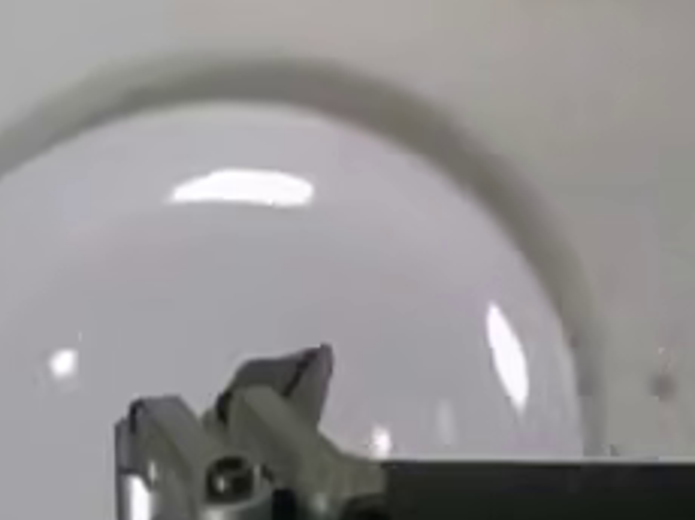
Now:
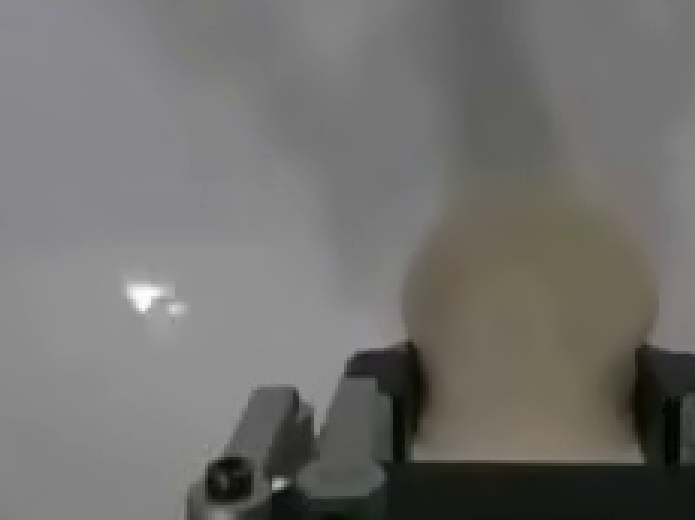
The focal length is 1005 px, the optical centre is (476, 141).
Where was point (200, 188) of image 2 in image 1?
[108, 519]
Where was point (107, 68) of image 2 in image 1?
[81, 431]
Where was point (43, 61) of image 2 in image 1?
[45, 417]
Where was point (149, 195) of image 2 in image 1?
[75, 514]
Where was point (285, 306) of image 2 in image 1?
out of view
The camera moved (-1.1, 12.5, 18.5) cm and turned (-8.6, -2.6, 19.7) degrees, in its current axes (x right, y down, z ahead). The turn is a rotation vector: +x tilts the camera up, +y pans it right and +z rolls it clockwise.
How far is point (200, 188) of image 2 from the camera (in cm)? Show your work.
In image 1: (108, 519)
Lens distortion: small
Without the rotation = (108, 519) rotated by (8.6, 2.6, -19.7) degrees = (289, 440)
Parallax in y = 440 - 188 = 252 px
Pixels from centre = 440 - 141 = 299 px
Depth = (focal length * move down - pixels from centre * move ahead) / parallax = (1005 * 12.5 - 299 * 18.5) / 252 = (12562.5 - 5531.5) / 252 = 7031 / 252 = 27.9 cm
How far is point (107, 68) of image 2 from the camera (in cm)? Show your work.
In image 1: (81, 431)
Lens distortion: small
Without the rotation = (81, 431) rotated by (8.6, 2.6, -19.7) degrees = (235, 374)
Parallax in y = 374 - 68 = 306 px
Pixels from centre = 374 - 141 = 233 px
Depth = (focal length * move down - pixels from centre * move ahead) / parallax = (1005 * 12.5 - 233 * 18.5) / 306 = (12562.5 - 4310.5) / 306 = 8252 / 306 = 27.0 cm
